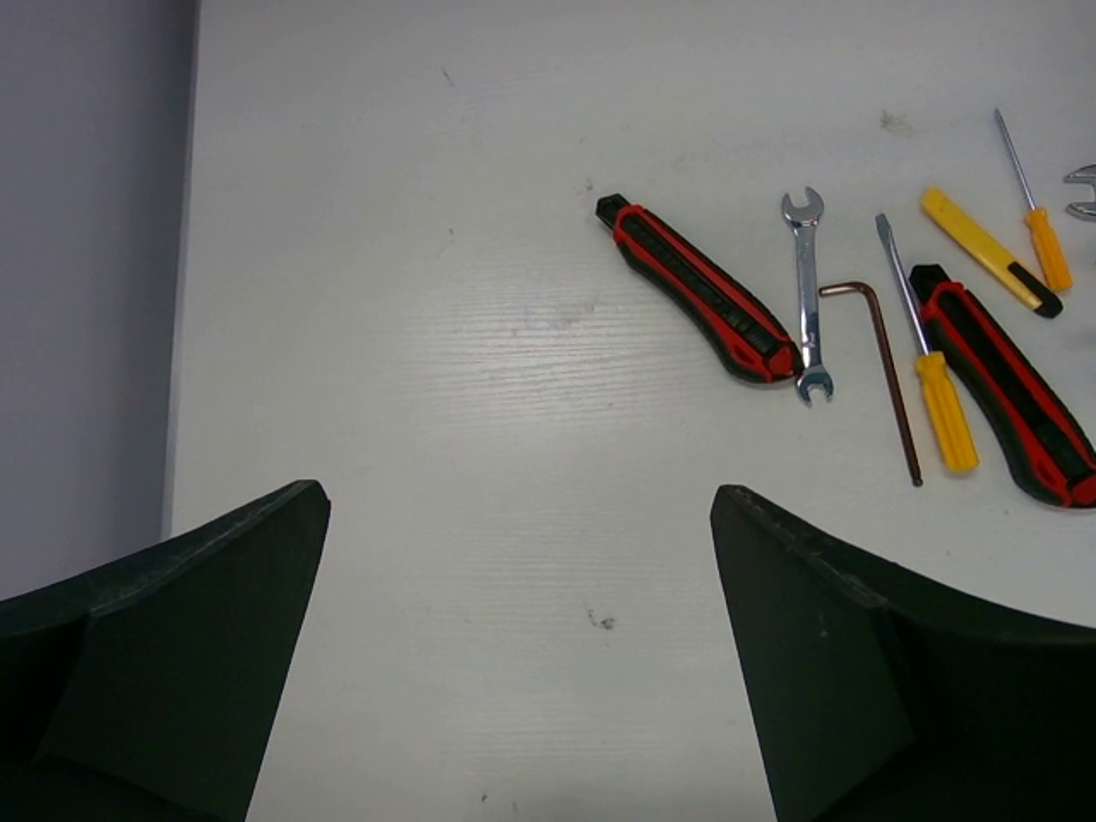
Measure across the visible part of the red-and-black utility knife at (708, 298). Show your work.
Real size ≈ 15.3 cm
Edge pixels: (613, 196), (784, 379)
Apparent size = √((784 − 613)² + (379 − 196)²) = 250 px
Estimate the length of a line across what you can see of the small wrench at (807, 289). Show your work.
Real size ≈ 11.3 cm
Edge pixels: (803, 208), (813, 387)
Apparent size = √((813 − 803)² + (387 − 208)²) = 179 px
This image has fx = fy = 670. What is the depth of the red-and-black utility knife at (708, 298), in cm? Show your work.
Distance from the camera = focal length × real size / apparent size = 670 × 15.3 / 250 = 41.0 cm
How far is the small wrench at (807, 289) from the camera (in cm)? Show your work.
Distance from the camera = focal length × real size / apparent size = 670 × 11.3 / 179 = 42.3 cm
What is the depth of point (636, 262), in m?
0.41
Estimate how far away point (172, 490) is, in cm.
44.8
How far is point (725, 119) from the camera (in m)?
0.43
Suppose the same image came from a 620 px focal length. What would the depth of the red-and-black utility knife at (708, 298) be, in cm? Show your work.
Distance from the camera = focal length × real size / apparent size = 620 × 15.3 / 250 = 37.9 cm
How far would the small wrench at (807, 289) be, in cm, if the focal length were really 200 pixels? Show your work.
Distance from the camera = focal length × real size / apparent size = 200 × 11.3 / 179 = 12.6 cm
